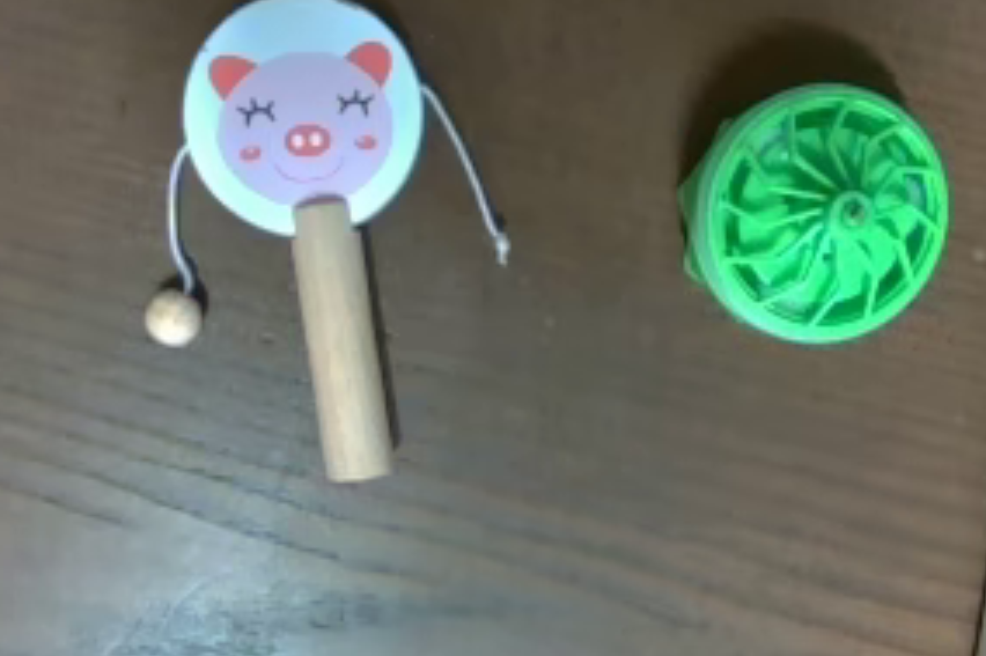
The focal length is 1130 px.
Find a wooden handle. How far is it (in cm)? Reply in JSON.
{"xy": [324, 241], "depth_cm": 23.5}
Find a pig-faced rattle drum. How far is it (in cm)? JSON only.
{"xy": [303, 95], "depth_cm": 23.3}
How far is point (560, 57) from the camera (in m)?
0.244
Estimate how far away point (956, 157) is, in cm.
25.0
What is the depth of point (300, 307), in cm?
24.1
